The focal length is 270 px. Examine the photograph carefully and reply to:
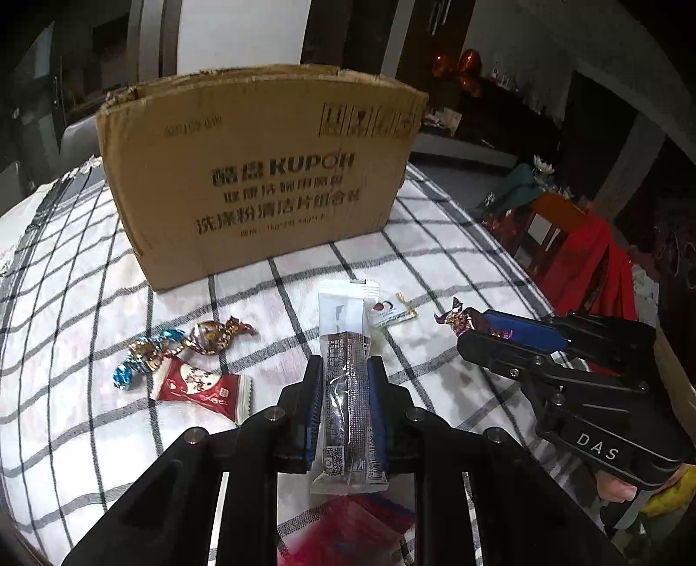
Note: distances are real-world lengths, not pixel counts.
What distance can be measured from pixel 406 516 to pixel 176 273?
9.05 inches

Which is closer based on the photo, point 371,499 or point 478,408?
point 371,499

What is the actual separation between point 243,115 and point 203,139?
2.6cm

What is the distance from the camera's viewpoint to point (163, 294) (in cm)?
18.5

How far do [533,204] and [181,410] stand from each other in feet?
1.992

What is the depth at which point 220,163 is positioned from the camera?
134 millimetres

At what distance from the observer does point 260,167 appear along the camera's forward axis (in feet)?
0.497

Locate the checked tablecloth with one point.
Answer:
(65,304)

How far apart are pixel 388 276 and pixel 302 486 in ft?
0.599

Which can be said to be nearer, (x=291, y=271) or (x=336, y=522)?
(x=336, y=522)

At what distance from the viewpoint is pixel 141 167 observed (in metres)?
0.105

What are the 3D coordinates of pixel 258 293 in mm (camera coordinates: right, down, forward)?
(-68, -2, 203)

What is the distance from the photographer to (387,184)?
8.77 inches

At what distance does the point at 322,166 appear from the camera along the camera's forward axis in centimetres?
17.5

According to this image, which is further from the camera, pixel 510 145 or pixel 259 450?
pixel 510 145

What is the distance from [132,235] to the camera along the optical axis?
132 millimetres

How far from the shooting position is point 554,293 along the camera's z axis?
0.427 m

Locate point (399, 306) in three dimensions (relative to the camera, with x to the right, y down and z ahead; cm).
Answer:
(4.3, 0.8, 20.9)
